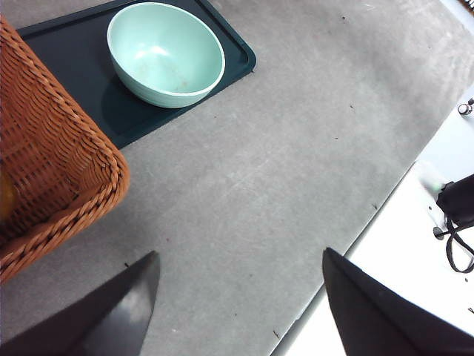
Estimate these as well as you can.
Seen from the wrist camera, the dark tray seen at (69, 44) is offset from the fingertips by 7 inches to the left.
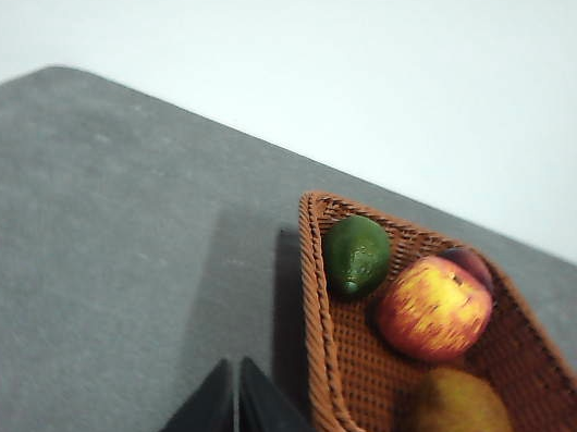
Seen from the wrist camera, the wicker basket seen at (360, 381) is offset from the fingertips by 3 inches to the right.
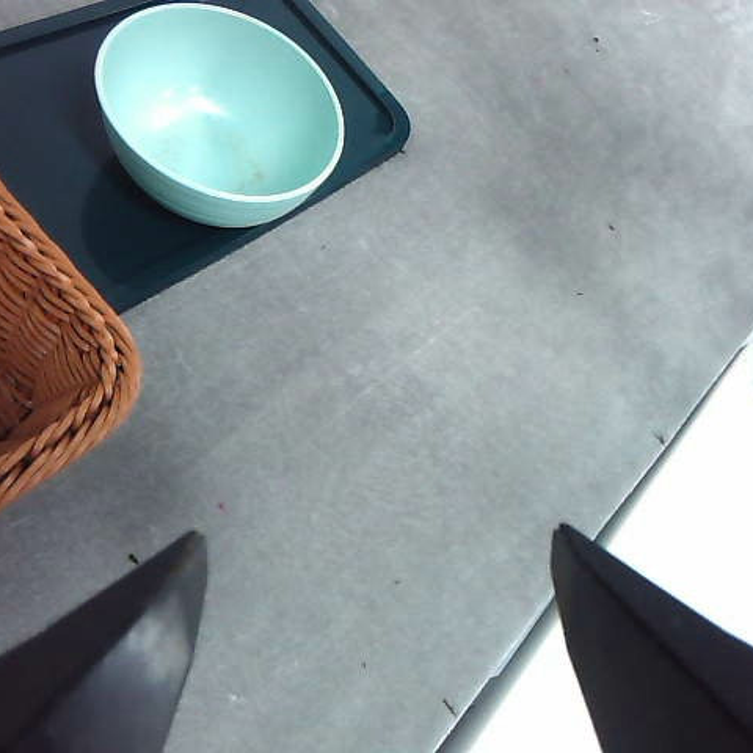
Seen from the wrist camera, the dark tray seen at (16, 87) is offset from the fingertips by 8 inches to the left.
